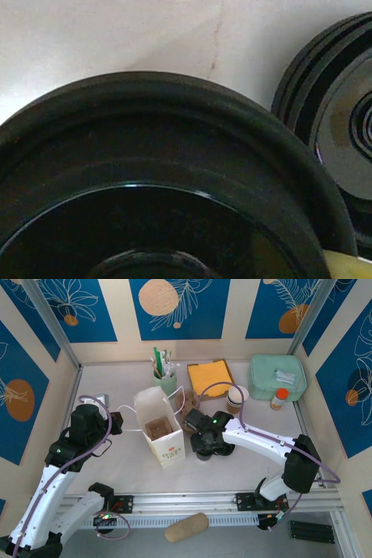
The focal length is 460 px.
Measured from the fingertips, the upright takeout coffee located at (141,183) is 33mm away.
